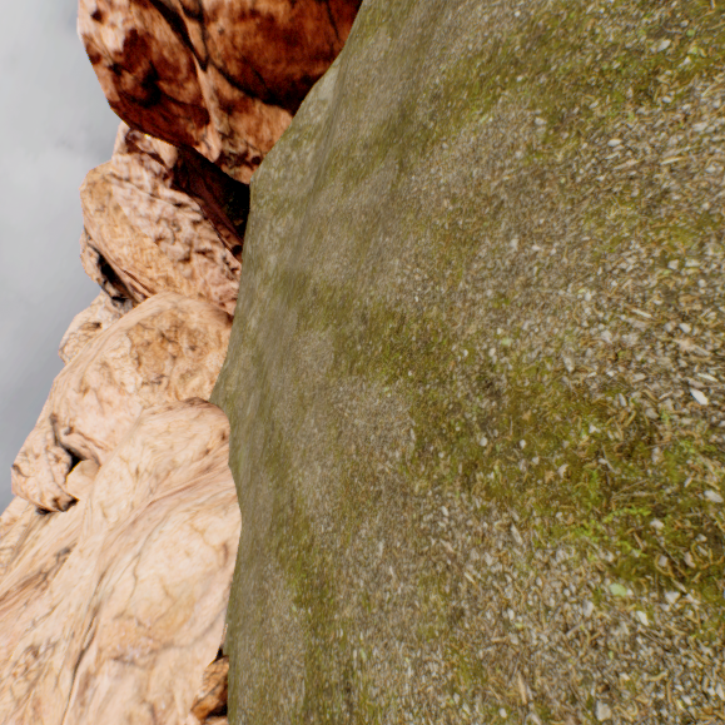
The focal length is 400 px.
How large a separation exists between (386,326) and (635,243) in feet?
10.1

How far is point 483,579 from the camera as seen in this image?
2.75 metres

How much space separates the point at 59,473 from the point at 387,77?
115ft

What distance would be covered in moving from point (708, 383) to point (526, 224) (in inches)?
77.8

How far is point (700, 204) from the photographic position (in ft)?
7.55

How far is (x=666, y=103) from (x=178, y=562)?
39.7 feet

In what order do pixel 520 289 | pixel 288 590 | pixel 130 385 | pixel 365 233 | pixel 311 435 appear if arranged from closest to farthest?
pixel 520 289 < pixel 288 590 < pixel 311 435 < pixel 365 233 < pixel 130 385

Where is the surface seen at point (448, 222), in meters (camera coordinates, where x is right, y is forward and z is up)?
(0.98, 4.53, 1.57)

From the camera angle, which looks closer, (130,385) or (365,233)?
(365,233)

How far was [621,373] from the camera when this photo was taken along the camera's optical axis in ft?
7.81

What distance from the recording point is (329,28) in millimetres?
16620

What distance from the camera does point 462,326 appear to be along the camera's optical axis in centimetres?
383

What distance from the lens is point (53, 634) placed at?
42.3 feet

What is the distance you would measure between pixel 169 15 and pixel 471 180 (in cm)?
2254

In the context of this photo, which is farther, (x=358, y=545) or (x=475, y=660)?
(x=358, y=545)

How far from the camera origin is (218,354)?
28251mm

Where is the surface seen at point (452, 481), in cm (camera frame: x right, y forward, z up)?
(76, 332, -101)

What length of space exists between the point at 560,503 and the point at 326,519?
10.8 feet

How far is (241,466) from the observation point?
1284 cm

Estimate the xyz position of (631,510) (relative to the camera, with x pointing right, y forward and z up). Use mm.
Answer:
(1490, 2141, -818)

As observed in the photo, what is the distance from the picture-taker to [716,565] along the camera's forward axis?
182cm

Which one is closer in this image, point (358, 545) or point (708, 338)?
point (708, 338)

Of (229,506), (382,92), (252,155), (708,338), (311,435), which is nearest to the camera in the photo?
(708,338)
